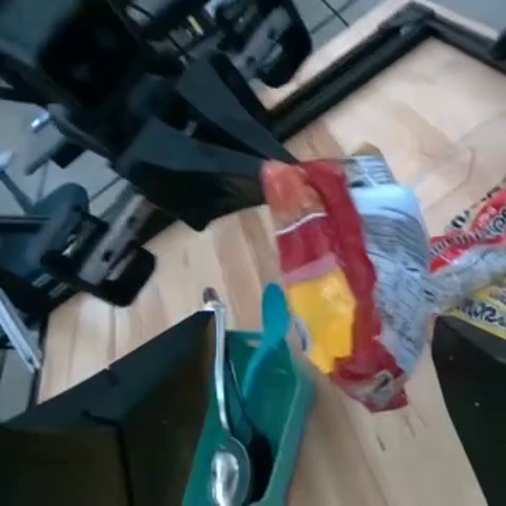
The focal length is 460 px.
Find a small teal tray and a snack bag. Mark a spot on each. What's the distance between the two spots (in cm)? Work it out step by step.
Small teal tray: at (281, 394), depth ~ 40.6 cm
Snack bag: at (350, 236), depth ~ 14.9 cm
Difference across the image ~ 13.3 cm
Depth difference = 40.6 - 14.9 = 25.7 cm
Distance = sqrt(difference across the image**2 + depth difference**2) = sqrt(13.3**2 + 25.7**2) = 28.9 cm
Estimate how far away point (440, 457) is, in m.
0.325
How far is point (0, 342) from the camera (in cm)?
75.7
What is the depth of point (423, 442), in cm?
33.6
